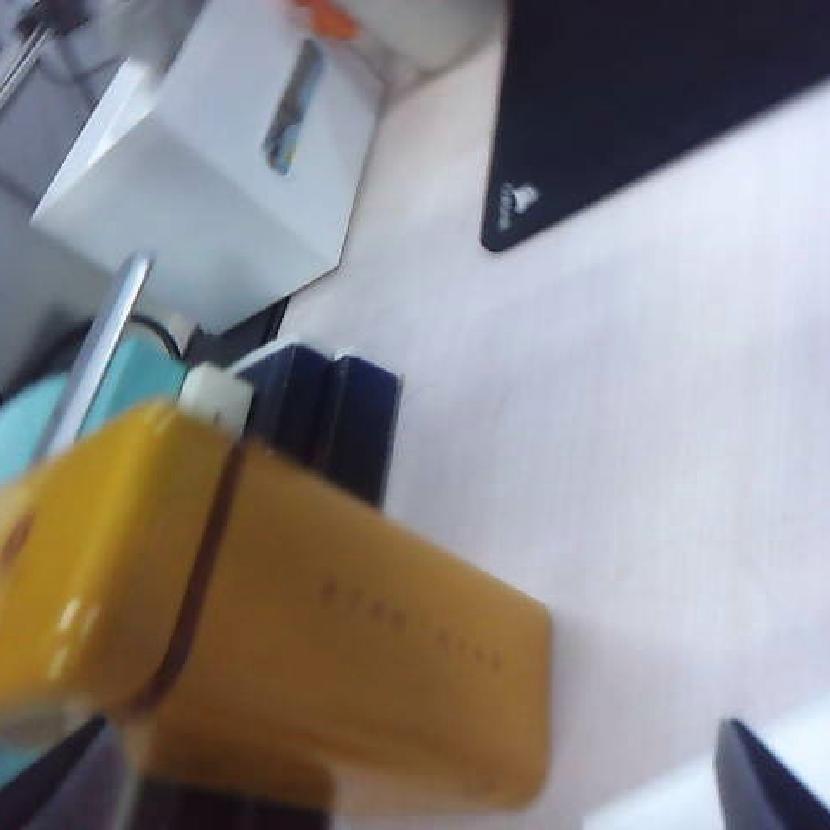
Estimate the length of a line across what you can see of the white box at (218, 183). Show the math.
True span ≈ 18.0 cm
Edges: (150, 294), (309, 35)
Span in the image = √((309 − 150)² + (294 − 35)²) = 304 px
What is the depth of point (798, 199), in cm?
25.5
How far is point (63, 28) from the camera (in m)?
0.524
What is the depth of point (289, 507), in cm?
16.7
